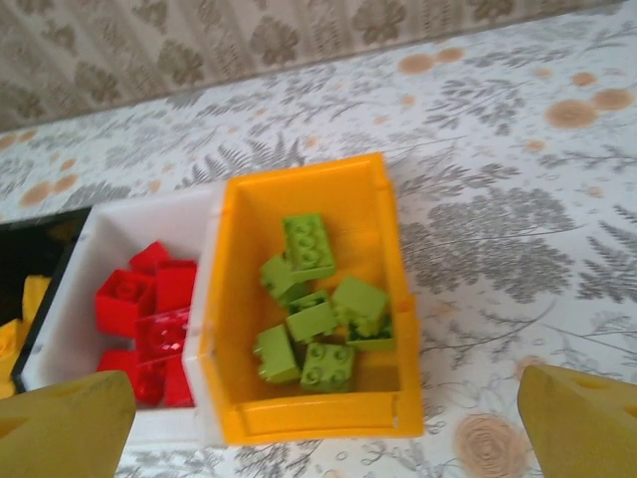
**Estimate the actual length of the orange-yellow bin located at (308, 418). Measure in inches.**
Around 6.9 inches

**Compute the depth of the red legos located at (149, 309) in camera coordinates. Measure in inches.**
Around 11.3 inches

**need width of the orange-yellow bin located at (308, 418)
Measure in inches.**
Around 4.7 inches

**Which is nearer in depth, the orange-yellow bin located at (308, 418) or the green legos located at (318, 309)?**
The orange-yellow bin

